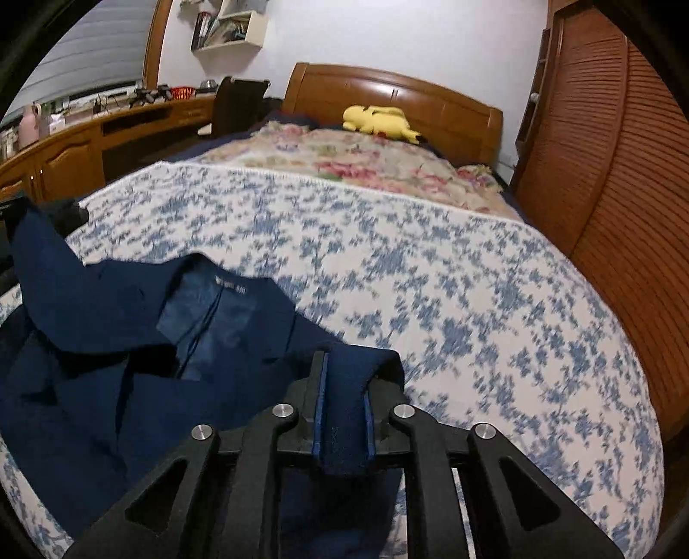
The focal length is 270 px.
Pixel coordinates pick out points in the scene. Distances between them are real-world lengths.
d(the spot at pixel (309, 409), the spot at pixel (356, 60)) - 224.7 cm
the spot at pixel (223, 375) distance to camera - 18.4 cm
camera distance difference the spot at pixel (482, 87) vs the spot at pixel (309, 409) - 125.1 cm
the spot at pixel (356, 60)-the spot at pixel (223, 348) closer to camera - the spot at pixel (223, 348)
